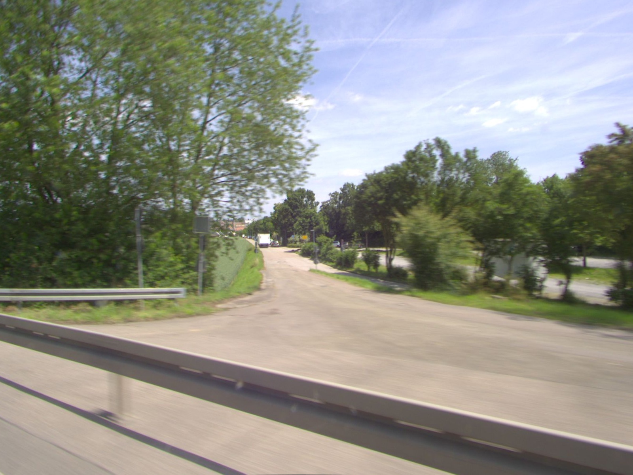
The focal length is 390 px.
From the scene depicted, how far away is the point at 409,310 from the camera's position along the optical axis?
12426 millimetres

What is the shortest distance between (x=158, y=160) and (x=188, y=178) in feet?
10.0

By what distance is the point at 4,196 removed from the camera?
39.0 ft

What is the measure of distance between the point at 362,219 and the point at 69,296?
2623 centimetres

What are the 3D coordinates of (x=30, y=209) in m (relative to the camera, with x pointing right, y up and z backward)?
(-8.69, 0.81, -11.38)

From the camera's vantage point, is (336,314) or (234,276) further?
(234,276)

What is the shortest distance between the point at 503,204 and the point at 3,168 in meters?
24.7

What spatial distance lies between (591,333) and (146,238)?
43.5ft

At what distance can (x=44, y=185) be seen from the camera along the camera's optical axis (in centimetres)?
1271

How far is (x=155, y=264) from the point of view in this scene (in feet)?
43.5

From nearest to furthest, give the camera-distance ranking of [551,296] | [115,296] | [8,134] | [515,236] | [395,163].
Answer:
1. [8,134]
2. [115,296]
3. [515,236]
4. [551,296]
5. [395,163]

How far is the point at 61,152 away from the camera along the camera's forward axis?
36.7 feet

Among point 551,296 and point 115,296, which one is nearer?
point 115,296

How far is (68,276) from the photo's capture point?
1187cm

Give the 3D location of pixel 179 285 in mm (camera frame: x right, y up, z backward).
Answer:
(-5147, -1741, -14300)

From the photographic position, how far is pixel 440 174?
30026 mm

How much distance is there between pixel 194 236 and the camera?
51.8 feet

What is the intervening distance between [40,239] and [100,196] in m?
2.23

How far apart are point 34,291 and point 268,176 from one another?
10980 mm

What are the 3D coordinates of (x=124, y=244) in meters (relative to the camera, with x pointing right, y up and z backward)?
(-6.71, -0.23, -13.22)

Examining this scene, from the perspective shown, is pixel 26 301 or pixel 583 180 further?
pixel 583 180

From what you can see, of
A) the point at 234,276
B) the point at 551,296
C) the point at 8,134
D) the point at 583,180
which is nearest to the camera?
the point at 8,134

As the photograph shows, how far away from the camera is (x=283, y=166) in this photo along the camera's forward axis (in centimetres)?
1857
